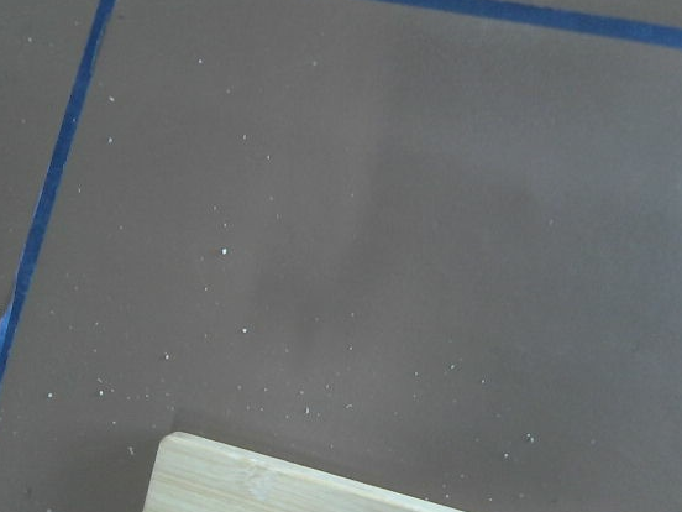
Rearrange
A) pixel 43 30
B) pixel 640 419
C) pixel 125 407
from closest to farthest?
pixel 640 419, pixel 125 407, pixel 43 30

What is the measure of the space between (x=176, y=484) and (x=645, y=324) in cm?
23.5

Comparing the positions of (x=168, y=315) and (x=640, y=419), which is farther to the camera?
(x=168, y=315)

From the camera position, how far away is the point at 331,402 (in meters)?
0.284

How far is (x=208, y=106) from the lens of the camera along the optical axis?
311 mm

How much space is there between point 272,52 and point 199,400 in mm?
189

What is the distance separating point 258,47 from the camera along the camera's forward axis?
31.0 centimetres

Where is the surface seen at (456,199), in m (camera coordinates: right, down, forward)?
(0.057, -0.028, 0.287)

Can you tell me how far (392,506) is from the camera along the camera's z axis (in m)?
0.261

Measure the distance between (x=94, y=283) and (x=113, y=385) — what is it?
5.6 cm

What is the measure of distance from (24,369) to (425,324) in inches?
8.68

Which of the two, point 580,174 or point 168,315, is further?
point 168,315

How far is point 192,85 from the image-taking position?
0.314m

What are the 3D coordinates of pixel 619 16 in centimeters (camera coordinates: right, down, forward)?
(13.7, -11.7, 28.5)

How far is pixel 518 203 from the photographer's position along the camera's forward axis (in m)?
0.282

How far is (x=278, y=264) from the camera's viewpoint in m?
0.296

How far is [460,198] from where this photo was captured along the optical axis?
0.940ft

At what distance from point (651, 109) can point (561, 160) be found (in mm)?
48

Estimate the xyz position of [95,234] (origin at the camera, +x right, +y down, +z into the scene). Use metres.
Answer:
(-0.136, -0.012, 0.313)

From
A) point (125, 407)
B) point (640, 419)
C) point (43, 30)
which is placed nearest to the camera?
point (640, 419)

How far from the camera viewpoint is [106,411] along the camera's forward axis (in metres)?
0.301

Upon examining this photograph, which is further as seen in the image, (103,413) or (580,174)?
(103,413)

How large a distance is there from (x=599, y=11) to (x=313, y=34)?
14.4 centimetres
